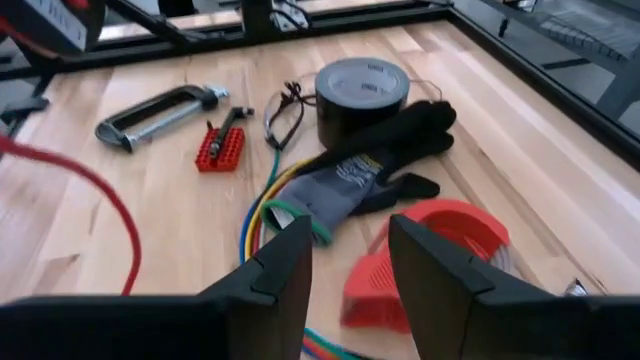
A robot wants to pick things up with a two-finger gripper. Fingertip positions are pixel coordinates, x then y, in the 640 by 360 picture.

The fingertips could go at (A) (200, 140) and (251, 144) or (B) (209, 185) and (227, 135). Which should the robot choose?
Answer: A

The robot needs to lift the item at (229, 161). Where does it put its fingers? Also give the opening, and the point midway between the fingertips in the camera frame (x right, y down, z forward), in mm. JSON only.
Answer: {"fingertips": [[201, 137], [253, 137]], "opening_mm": 67, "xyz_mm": [-116, -50, 409]}

